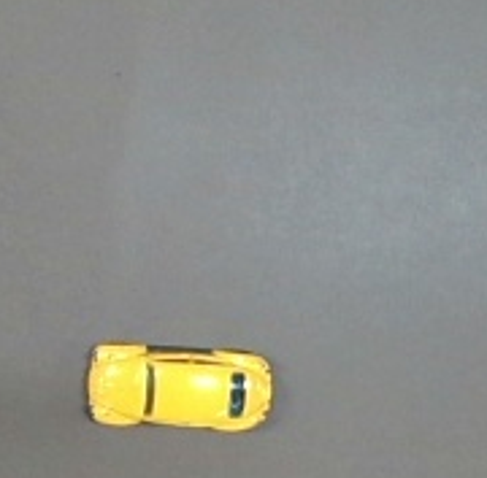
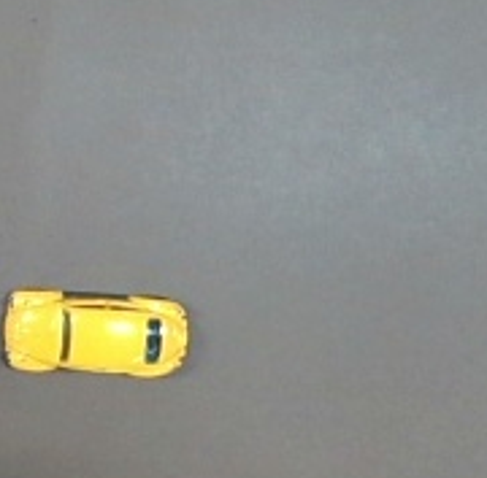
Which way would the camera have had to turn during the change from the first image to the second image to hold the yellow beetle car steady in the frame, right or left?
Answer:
left
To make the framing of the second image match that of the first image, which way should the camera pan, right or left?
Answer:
left
